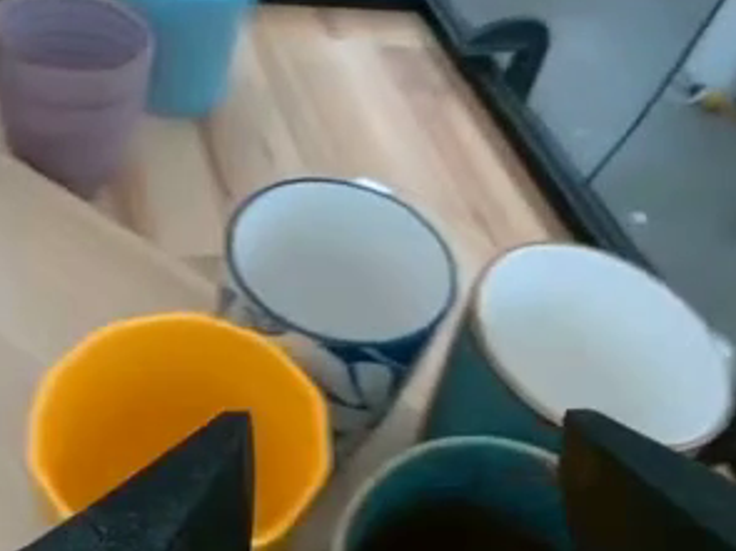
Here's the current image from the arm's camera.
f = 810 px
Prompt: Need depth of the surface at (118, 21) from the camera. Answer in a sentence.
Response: The depth at the surface at (118, 21) is 47.8 cm.

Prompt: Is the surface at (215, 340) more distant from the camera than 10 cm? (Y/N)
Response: Y

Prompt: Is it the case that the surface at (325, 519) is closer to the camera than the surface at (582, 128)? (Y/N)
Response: Y

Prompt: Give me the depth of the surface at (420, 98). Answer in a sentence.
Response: Measured from the camera, the surface at (420, 98) is 69.1 cm away.

